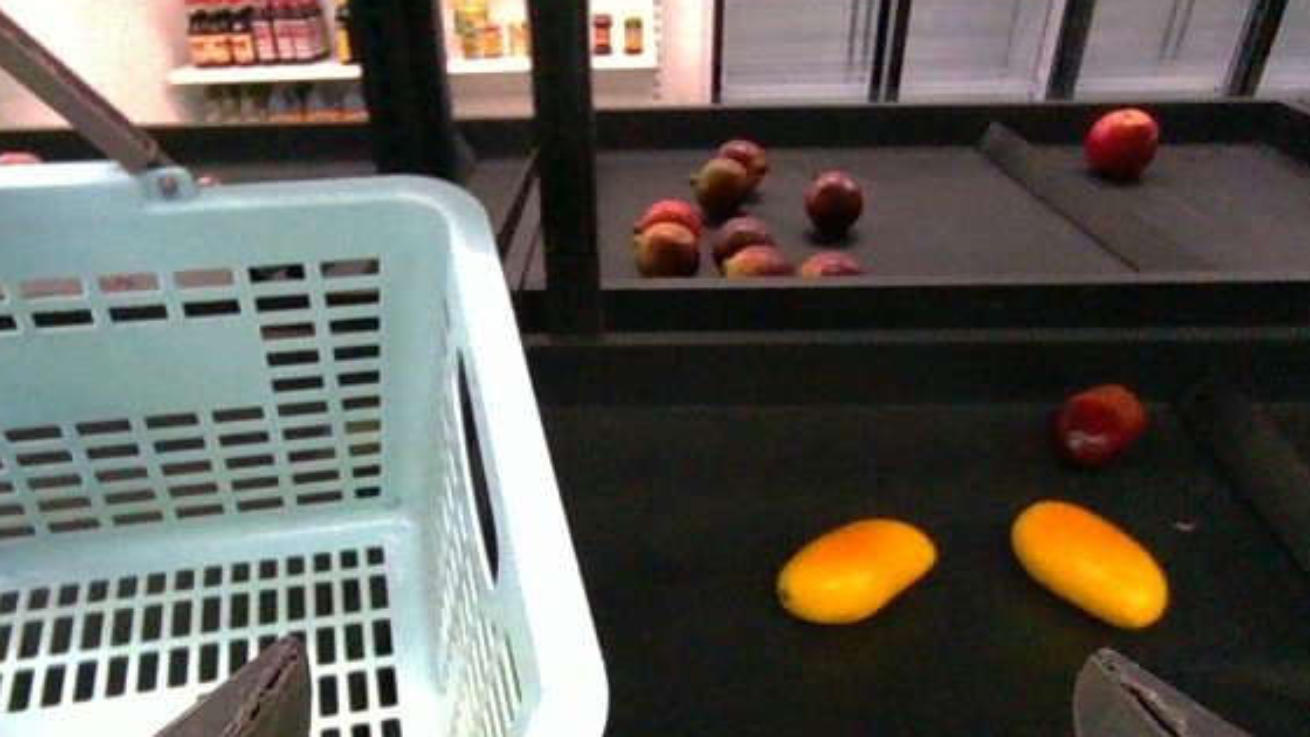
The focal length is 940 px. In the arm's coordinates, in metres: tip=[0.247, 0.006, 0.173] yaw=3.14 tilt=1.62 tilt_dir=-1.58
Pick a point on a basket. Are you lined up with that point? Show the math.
Basket: at (497, 600)
Going straight down, the gripper lands: below the picture
Error right in the picture ≈ -0.049 m
Error up in the picture ≈ 0.164 m
Picture right, in the arm's axes = (cos(yaw), sin(yaw)) = (cos(3.14), sin(3.14)) = (-1.000, 0.002)
Picture up, in the arm's axes = (-sin(yaw), cos(yaw)) = (-0.002, -1.000)
Move = error right · picture right + error up · picture up = -0.049 · (-1.000, 0.002) + 0.164 · (-0.002, -1.000) = (0.049, -0.164) m
Goal = tip + move = (0.247, 0.006) + (0.049, -0.164) = (0.296, -0.158) m
Length of the move = √(0.049² + (-0.164)²) = 0.171 m
Lined up (within 0.02 m)? 0.171 ≥ 0.02, so no
